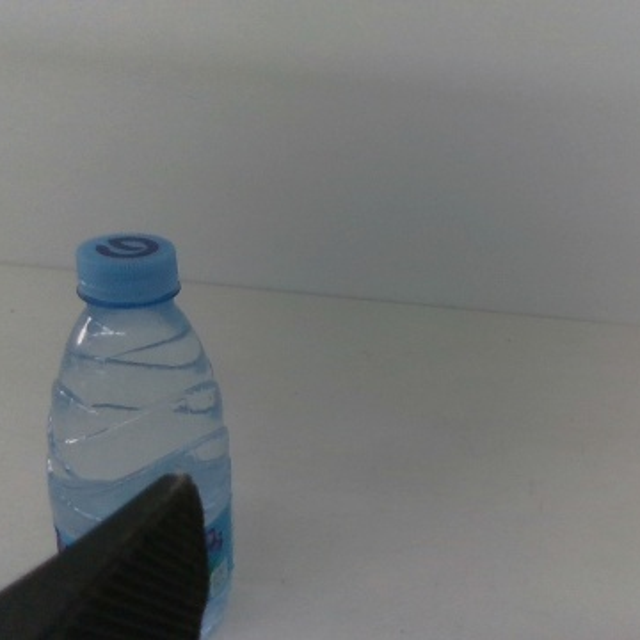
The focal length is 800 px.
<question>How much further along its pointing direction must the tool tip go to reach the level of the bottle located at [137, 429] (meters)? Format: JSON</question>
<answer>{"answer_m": 0.144}</answer>
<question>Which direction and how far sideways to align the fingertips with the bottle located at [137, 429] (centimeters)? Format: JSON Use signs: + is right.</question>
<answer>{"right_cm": -9.8}</answer>
